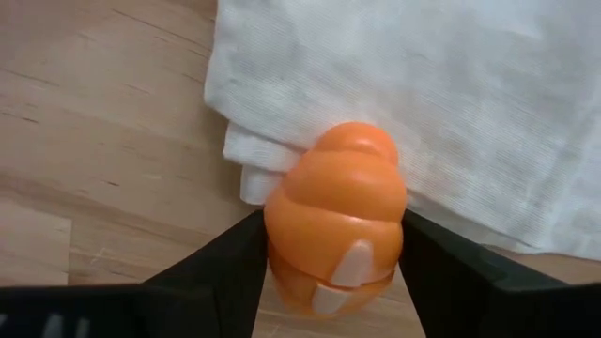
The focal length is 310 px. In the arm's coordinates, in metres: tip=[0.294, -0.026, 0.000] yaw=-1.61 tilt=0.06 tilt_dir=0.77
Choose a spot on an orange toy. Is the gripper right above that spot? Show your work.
Orange toy: at (335, 225)
Going straight down, the gripper lands at: (335, 221)
Offset right in the image: about -0.001 m
Offset up in the image: about 0.012 m
Image right, in the arm's axes = (cos(yaw), sin(yaw)) = (cos(-1.61), sin(-1.61)) = (-0.039, -0.999)
Image up, in the arm's axes = (-sin(yaw), cos(yaw)) = (0.999, -0.039)
Move = offset right * image right + offset up * image up = -0.001 * (-0.039, -0.999) + 0.012 * (0.999, -0.039) = (0.012, 0.001) m
Target = tip + move = (0.294, -0.026) + (0.012, 0.001) = (0.306, -0.025) m
Distance to move = sqrt(0.012^2 + 0.001^2) = 0.012 m
Lined up (within 0.02 m)? 0.012 < 0.02, so yes
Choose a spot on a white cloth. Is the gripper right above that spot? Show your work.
White cloth: at (423, 103)
Going straight down, the gripper lands at: (335, 221)
Offset right in the image: about 0.027 m
Offset up in the image: about 0.041 m
Image right, in the arm's axes = (cos(yaw), sin(yaw)) = (cos(-1.61), sin(-1.61)) = (-0.039, -0.999)
Image up, in the arm's axes = (-sin(yaw), cos(yaw)) = (0.999, -0.039)
Move = offset right * image right + offset up * image up = 0.027 * (-0.039, -0.999) + 0.041 * (0.999, -0.039) = (0.040, -0.029) m
Target = tip + move = (0.294, -0.026) + (0.040, -0.029) = (0.334, -0.055) m
Distance to move = sqrt(0.040^2 + (-0.029)^2) = 0.049 m
Lined up (within 0.02 m)? 0.049 >= 0.02, so no
